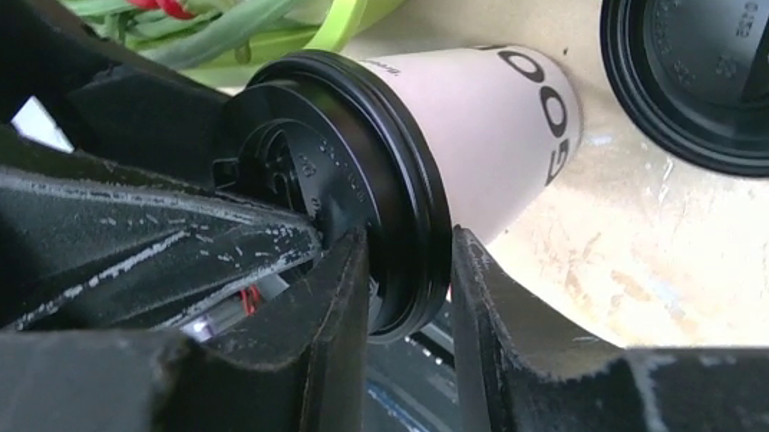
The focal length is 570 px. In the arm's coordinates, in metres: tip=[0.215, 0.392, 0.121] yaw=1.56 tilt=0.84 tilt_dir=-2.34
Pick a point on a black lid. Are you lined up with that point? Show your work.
Black lid: pixel (732, 19)
Spot straight below the gripper: (529, 176)
Error right in the image ≈ 0.047 m
Error up in the image ≈ 0.054 m
Image right, in the arm's axes = (cos(yaw), sin(yaw)) = (cos(1.56), sin(1.56)) = (0.011, 1.000)
Image up, in the arm's axes = (-sin(yaw), cos(yaw)) = (-1.000, 0.011)
Move = error right * image right + error up * image up = 0.047 * (0.011, 1.000) + 0.054 * (-1.000, 0.011) = (-0.053, 0.048) m
Goal = tip + move = (0.215, 0.392) + (-0.053, 0.048) = (0.162, 0.440) m
Length of the move = sqrt((-0.053)^2 + 0.048^2) = 0.072 m
Lined up (within 0.02 m)? 0.072 >= 0.02, so no
